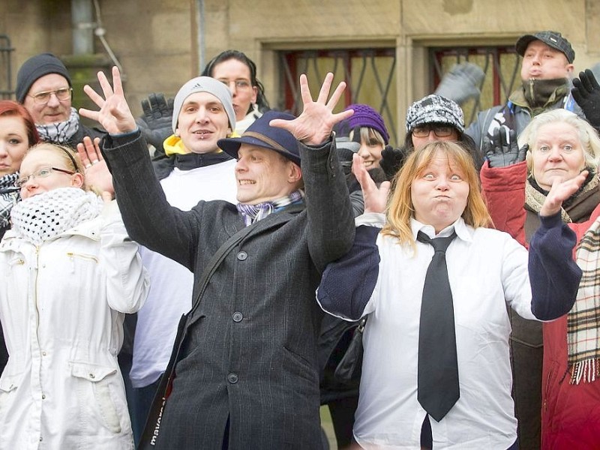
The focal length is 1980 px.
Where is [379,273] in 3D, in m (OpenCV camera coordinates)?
(0.27, 0.17, 6.80)

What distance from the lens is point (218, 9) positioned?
47.3 feet

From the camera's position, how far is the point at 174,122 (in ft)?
27.4

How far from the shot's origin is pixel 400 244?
6.89 m

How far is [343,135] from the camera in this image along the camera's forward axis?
9.47m

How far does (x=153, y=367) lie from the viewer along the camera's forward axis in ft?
25.5

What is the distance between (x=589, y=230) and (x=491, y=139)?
3.04 ft

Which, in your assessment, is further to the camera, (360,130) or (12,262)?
(360,130)

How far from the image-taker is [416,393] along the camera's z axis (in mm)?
6599

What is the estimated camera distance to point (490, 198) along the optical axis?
24.6ft

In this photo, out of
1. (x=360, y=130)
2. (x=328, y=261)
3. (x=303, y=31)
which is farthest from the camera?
(x=303, y=31)

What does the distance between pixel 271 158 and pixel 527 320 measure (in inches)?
60.7

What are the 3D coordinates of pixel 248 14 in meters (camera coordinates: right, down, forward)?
(-0.37, -1.53, 14.34)

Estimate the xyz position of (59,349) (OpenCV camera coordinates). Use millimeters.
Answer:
(-865, 447, 7112)

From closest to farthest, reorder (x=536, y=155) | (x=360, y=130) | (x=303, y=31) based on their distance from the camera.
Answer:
(x=536, y=155) → (x=360, y=130) → (x=303, y=31)

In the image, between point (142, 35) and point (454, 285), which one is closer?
point (454, 285)

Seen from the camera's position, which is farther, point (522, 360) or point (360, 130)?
point (360, 130)

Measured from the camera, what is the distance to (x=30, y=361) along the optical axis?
709cm

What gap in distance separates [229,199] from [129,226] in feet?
4.14

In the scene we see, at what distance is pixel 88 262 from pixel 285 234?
963 millimetres

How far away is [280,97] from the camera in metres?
14.7

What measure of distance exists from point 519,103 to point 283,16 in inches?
197

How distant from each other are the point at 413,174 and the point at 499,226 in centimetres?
65
